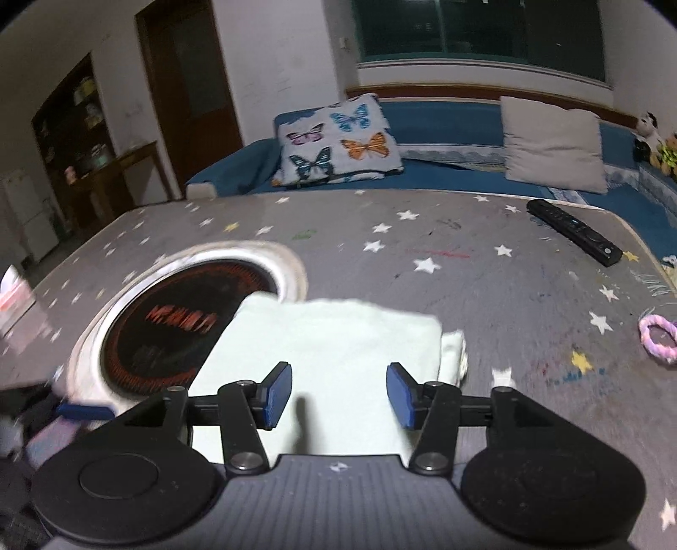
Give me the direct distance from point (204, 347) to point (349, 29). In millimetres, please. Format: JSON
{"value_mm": 2506}
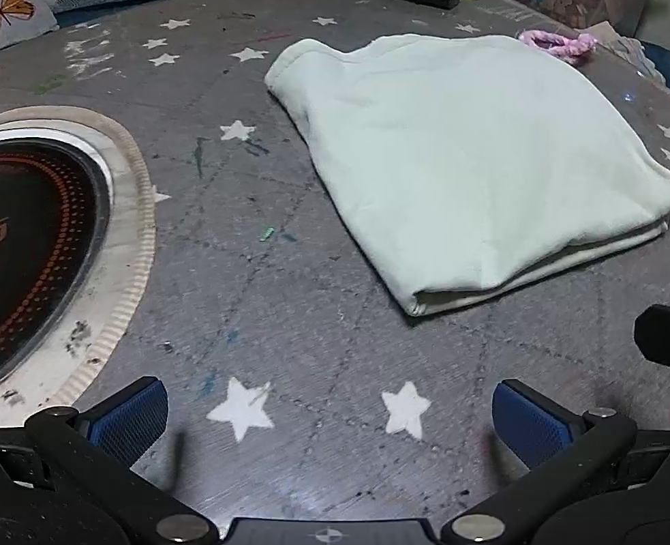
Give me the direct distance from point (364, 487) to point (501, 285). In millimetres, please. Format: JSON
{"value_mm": 104}
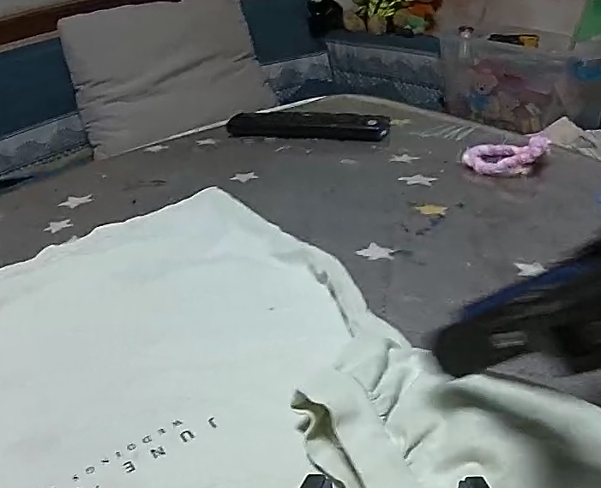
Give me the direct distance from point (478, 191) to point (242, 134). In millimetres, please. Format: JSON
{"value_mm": 272}
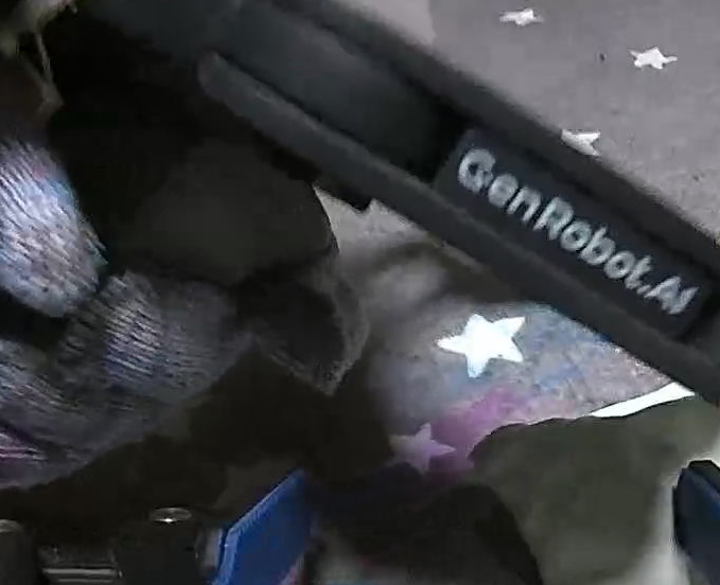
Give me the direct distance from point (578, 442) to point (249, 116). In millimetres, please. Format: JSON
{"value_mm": 115}
